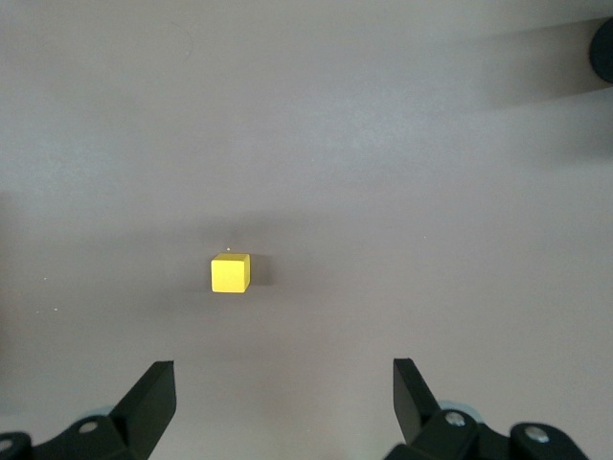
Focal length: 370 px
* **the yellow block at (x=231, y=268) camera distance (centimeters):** 54
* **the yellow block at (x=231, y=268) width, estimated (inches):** 2
